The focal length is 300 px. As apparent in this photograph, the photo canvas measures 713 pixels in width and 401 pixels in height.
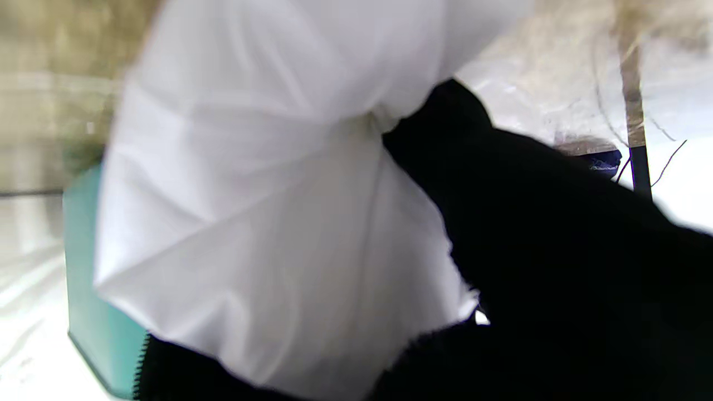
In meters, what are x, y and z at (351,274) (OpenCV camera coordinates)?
(0.001, 0.022, 0.088)

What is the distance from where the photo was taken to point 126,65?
9.0 centimetres

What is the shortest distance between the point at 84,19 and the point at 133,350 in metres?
0.175

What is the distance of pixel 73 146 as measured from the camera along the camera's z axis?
0.176 metres

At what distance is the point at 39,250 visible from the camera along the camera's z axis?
0.410 metres

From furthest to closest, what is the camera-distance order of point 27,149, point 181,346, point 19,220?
point 19,220
point 27,149
point 181,346

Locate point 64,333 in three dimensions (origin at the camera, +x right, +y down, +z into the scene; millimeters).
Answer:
(-402, 192, 427)

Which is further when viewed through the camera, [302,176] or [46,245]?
[46,245]

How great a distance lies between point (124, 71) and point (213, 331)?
0.271 ft

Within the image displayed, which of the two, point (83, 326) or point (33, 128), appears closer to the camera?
point (33, 128)

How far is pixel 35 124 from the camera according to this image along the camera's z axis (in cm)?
13.1

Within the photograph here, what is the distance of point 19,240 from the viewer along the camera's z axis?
39.6 cm

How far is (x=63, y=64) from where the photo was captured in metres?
0.085

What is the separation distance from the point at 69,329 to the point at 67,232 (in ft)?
0.288

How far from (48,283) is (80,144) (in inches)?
15.28

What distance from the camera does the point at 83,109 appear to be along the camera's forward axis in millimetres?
119

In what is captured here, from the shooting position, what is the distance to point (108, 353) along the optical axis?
18.5cm

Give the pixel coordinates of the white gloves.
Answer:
(267, 211)
